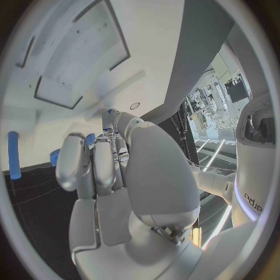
<question>Can you see whether the spot at pixel <105, 86> or the spot at pixel <181, 125> is farther from the camera?</question>
<answer>The spot at pixel <181, 125></answer>
<question>Now find how far the spot at pixel <145, 74> is from the spot at pixel <105, 86>. Use cm.</question>
<answer>5.4 cm</answer>
<question>So how far away from us is the spot at pixel <139, 104> in this picture (cm)?</question>
<answer>16.6 cm</answer>
<question>What depth does the camera see the spot at pixel <90, 78> at (cm)?</question>
<answer>4.8 cm</answer>
